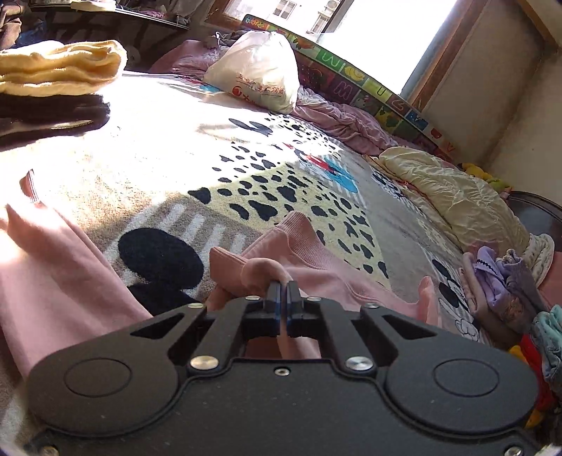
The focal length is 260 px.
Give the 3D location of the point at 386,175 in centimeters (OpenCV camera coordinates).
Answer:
(42.6, -20.6, 100.4)

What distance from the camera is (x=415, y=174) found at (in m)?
0.993

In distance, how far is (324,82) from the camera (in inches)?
55.23

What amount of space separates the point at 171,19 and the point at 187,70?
1.176 metres

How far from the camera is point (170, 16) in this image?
1.225m

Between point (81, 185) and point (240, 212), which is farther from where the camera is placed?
point (240, 212)

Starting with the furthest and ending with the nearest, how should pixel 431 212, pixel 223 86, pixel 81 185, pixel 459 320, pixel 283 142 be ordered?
pixel 431 212 > pixel 223 86 > pixel 283 142 > pixel 459 320 > pixel 81 185

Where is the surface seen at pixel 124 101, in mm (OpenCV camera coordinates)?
(-247, -195, 321)

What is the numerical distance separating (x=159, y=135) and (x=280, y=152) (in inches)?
9.84

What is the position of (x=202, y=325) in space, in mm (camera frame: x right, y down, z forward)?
(-28, 36, 86)

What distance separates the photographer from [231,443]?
0.038 m

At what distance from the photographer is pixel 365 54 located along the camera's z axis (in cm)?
137.6

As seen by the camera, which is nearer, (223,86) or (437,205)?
(223,86)

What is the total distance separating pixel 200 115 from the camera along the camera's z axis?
0.427 metres

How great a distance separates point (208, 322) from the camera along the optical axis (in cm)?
8.7

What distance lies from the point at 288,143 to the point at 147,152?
357mm

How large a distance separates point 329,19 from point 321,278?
5.700ft

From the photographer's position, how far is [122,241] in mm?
171

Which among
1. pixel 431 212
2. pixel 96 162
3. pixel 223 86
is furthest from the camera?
pixel 431 212

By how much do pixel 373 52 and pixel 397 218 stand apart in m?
1.378

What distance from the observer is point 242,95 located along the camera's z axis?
70.2 centimetres

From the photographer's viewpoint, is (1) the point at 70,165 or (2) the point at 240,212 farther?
(2) the point at 240,212

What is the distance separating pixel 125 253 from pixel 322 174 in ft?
1.414
